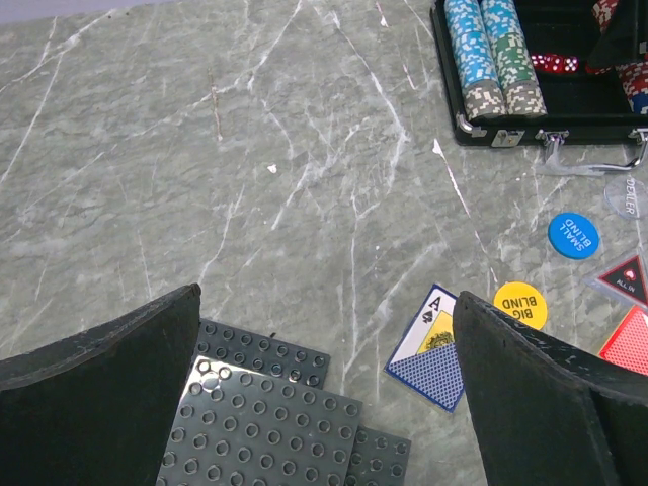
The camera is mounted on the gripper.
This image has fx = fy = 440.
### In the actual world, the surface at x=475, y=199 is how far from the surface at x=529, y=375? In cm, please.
37.9 centimetres

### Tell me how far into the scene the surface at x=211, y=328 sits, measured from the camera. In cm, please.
37.6 centimetres

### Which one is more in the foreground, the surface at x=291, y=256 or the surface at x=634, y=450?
the surface at x=634, y=450

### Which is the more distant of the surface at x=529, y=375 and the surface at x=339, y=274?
the surface at x=339, y=274

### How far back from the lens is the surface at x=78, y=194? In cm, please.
43.9 centimetres

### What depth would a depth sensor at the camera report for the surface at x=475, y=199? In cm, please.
44.4 centimetres

